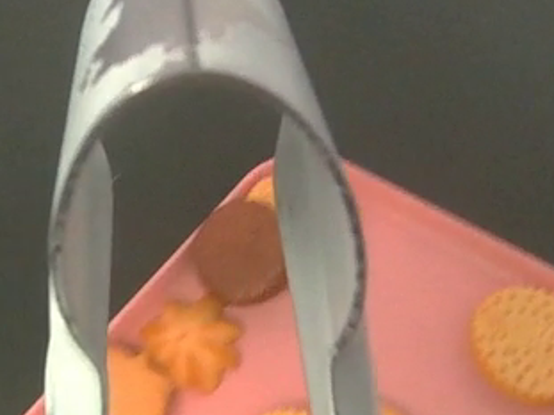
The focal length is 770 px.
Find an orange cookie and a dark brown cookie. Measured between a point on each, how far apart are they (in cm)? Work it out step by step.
Orange cookie: pixel (533, 335), depth ≈ 29.7 cm
Dark brown cookie: pixel (239, 248), depth ≈ 32.2 cm
Difference in the image plane ≈ 11.7 cm
Depth difference = 32.2 - 29.7 = 2.5 cm
Straight-line distance = sqrt(difference in the image plane^2 + depth difference^2) = sqrt(11.7^2 + 2.5^2) = 12.0 cm
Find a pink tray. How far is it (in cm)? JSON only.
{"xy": [439, 264], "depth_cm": 33.4}
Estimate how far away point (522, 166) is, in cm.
37.0
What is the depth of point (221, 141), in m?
0.40
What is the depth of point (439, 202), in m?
0.36
